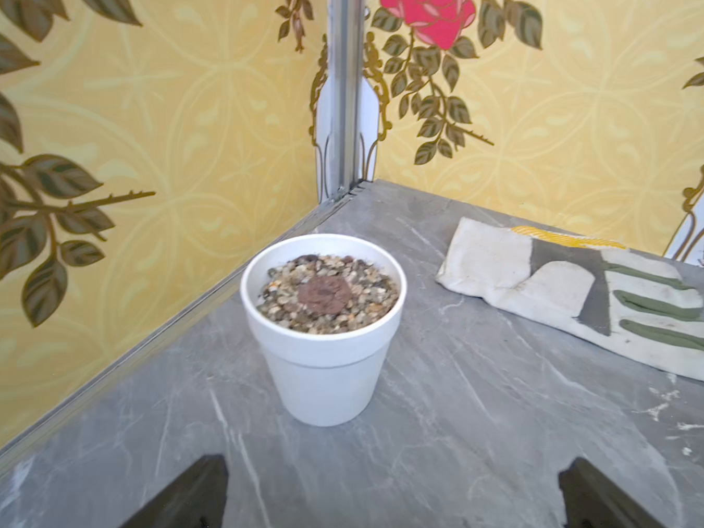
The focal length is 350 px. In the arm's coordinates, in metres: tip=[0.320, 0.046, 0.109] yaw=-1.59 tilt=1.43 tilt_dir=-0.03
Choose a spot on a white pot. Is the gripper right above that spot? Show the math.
White pot: pixel (326, 369)
Spot straight below the gripper: below the image
Offset right in the image ≈ -0.026 m
Offset up in the image ≈ 0.074 m
Image right, in the arm's axes = (cos(yaw), sin(yaw)) = (cos(-1.59), sin(-1.59)) = (-0.019, -1.000)
Image up, in the arm's axes = (-sin(yaw), cos(yaw)) = (1.000, -0.019)
Move = offset right * image right + offset up * image up = -0.026 * (-0.019, -1.000) + 0.074 * (1.000, -0.019) = (0.074, 0.025) m
New position = tip + move = (0.320, 0.046) + (0.074, 0.025) = (0.394, 0.071) m
Distance to move = sqrt(0.074^2 + 0.025^2) = 0.078 m
Lined up (within 0.02 m)? 0.078 >= 0.02, so no
